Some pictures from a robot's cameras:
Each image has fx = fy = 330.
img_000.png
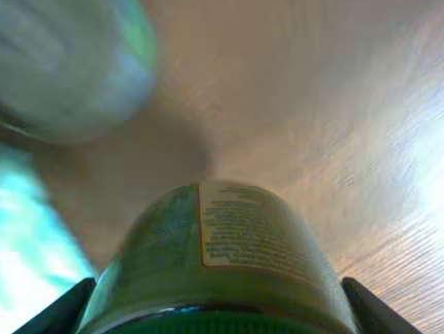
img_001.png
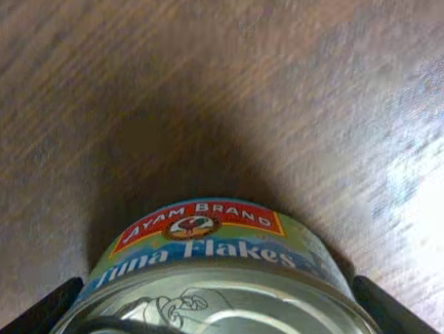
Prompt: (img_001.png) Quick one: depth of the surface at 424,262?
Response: The surface at 424,262 is at a depth of 9.2 cm.

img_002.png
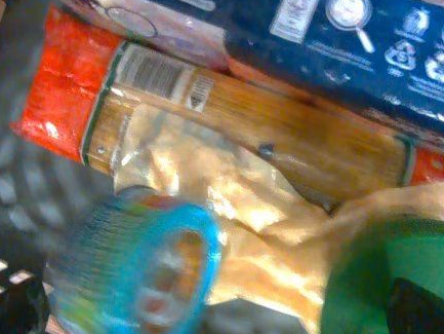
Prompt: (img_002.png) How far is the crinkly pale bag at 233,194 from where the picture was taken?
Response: From where the picture was taken, the crinkly pale bag at 233,194 is about 18.5 cm away.

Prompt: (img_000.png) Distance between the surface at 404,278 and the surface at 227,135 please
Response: From the surface at 404,278 to the surface at 227,135 it is 12.3 cm.

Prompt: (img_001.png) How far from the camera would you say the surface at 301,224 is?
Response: The camera is separated from the surface at 301,224 by 8.8 cm.

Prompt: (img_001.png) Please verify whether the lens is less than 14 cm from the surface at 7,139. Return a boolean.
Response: true

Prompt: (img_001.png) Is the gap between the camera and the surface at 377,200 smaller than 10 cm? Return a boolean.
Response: true

